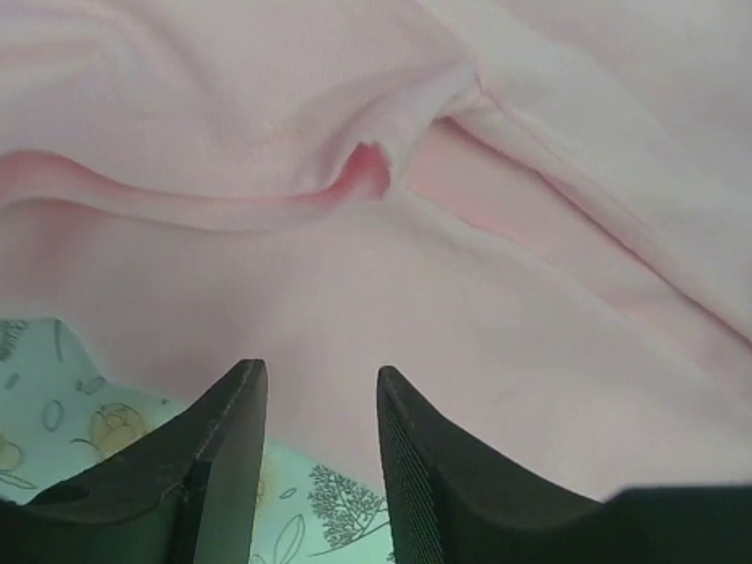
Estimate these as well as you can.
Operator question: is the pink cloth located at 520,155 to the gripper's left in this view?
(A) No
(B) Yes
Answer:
A
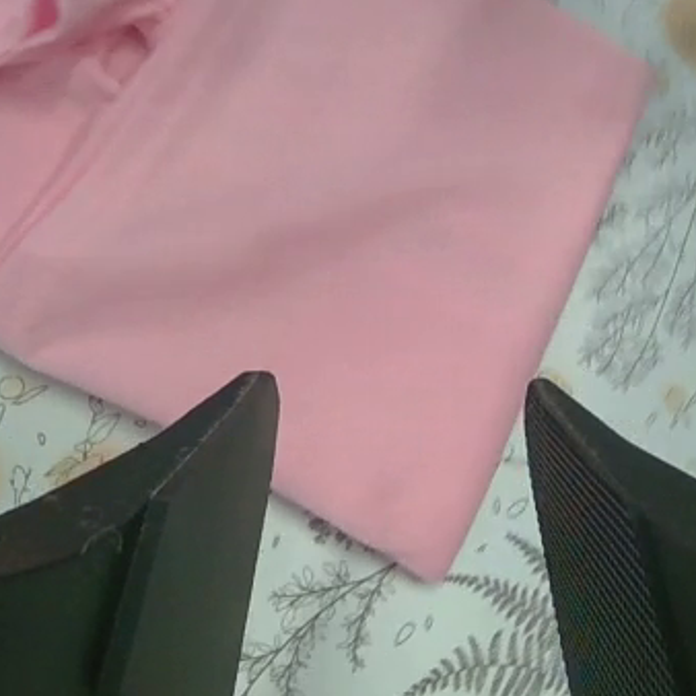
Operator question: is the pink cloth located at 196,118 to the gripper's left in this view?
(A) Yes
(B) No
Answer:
A
